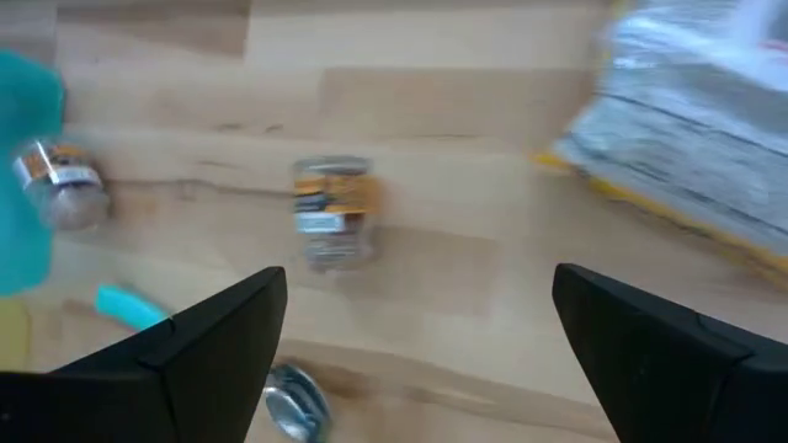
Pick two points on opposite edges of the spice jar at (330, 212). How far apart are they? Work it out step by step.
Real size ≈ 4.0 cm
Edges: (296, 212), (374, 212)
Apparent size = 374 − 296 = 78 px
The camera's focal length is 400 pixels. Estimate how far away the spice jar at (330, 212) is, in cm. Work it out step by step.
Distance from the camera = focal length × real size ÷ apparent size = 400 × 4.0 ÷ 78 = 20.5 cm
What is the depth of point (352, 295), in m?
0.235
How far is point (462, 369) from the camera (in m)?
0.217
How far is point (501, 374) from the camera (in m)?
0.211
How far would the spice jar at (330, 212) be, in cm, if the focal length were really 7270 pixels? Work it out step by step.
Distance from the camera = focal length × real size ÷ apparent size = 7270 × 4.0 ÷ 78 = 372.8 cm
